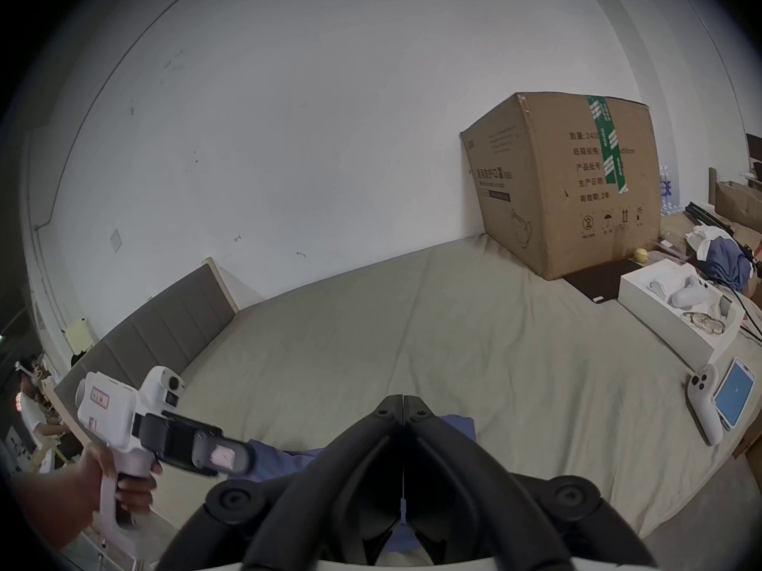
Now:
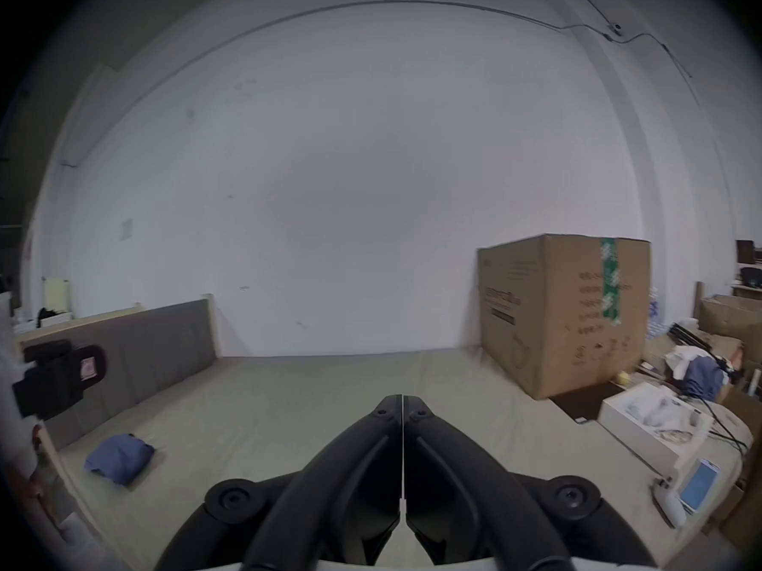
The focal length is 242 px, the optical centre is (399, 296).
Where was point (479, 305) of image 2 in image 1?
[476, 191]
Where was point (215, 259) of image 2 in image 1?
[203, 225]
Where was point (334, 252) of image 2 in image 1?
[311, 174]
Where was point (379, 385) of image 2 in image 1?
[382, 290]
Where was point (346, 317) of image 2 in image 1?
[341, 233]
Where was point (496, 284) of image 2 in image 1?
[485, 163]
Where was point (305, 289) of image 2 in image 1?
[294, 218]
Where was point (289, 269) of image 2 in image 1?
[273, 205]
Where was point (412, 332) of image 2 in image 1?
[411, 232]
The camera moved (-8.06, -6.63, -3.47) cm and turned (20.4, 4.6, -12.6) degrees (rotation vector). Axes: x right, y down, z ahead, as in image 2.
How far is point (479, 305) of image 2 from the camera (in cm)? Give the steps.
Same point in image 1: (476, 191)
Lens distortion: too large to triangulate
Depth by eye ≈ 120.0 cm
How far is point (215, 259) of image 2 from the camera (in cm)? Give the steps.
Same point in image 1: (203, 225)
Lens distortion: too large to triangulate
Depth by eye ≈ 114.1 cm
